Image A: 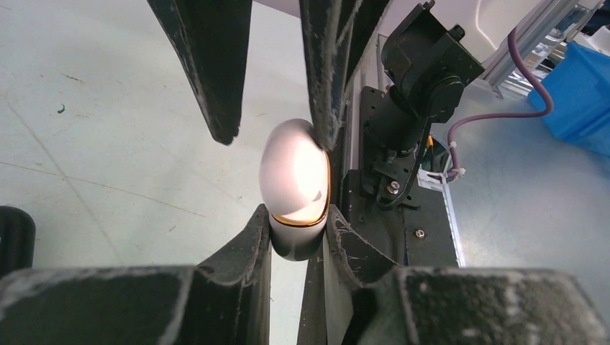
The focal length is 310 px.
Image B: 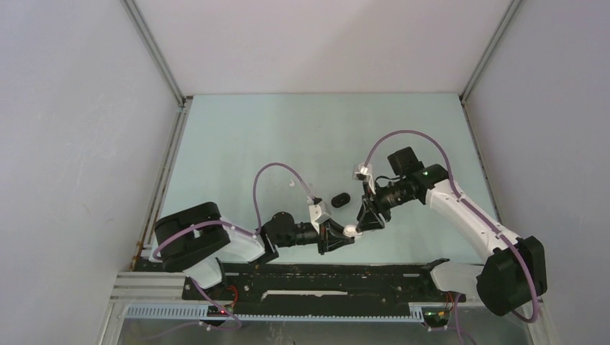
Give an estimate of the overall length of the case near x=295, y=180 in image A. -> 2.2 inches
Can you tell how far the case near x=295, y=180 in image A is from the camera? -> 4.2 inches
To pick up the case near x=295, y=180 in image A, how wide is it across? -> 1.0 inches
